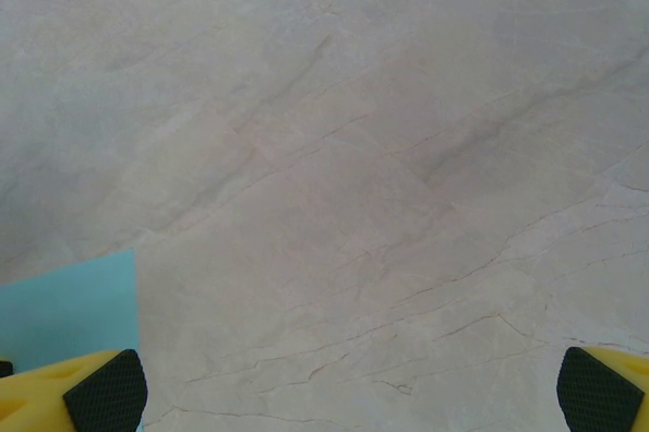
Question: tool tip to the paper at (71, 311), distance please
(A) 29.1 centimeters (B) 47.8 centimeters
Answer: (A)

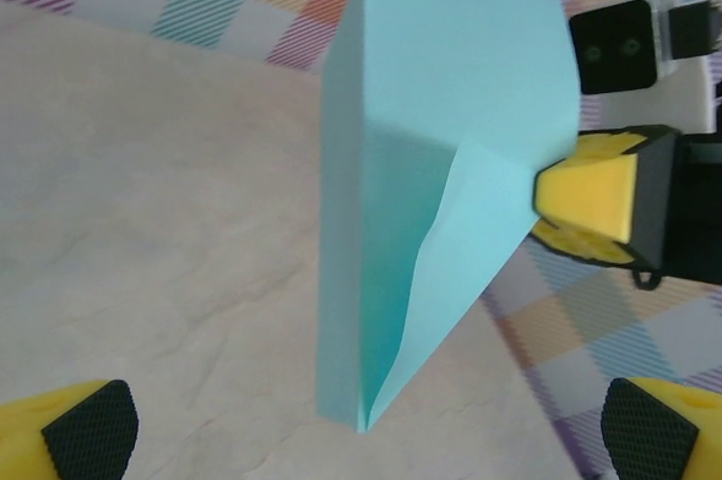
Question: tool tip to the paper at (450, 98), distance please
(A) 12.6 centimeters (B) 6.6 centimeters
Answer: (A)

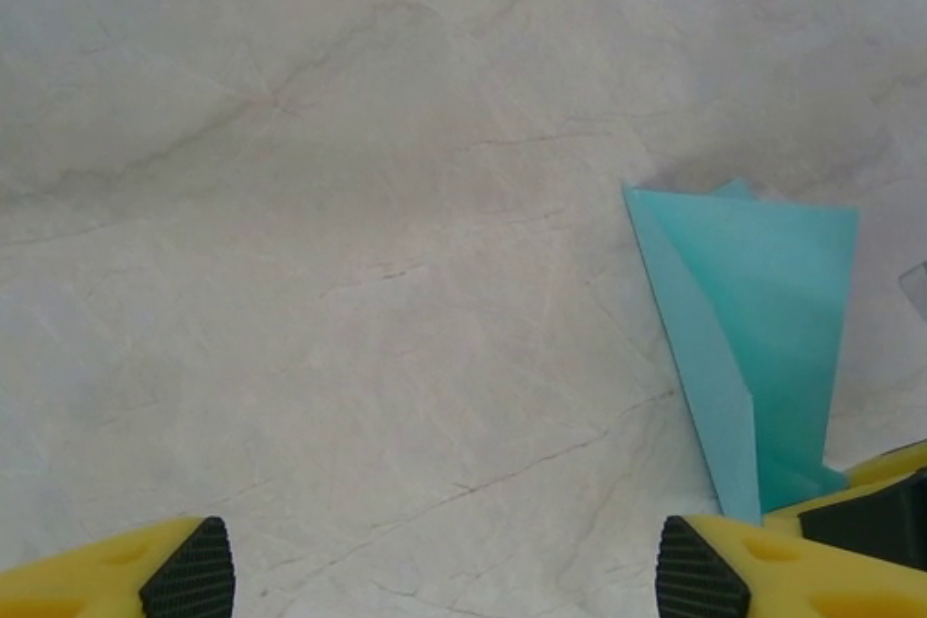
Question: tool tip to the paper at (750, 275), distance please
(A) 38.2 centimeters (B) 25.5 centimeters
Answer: (B)

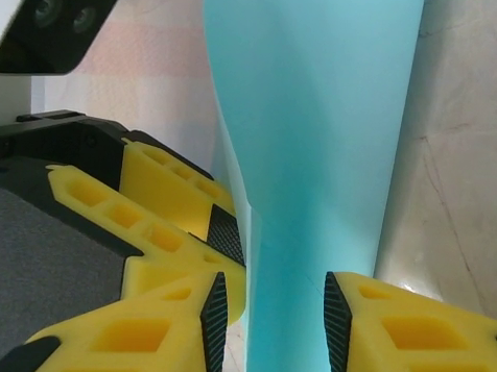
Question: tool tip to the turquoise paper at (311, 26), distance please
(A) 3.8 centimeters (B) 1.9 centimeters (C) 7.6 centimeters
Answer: (C)

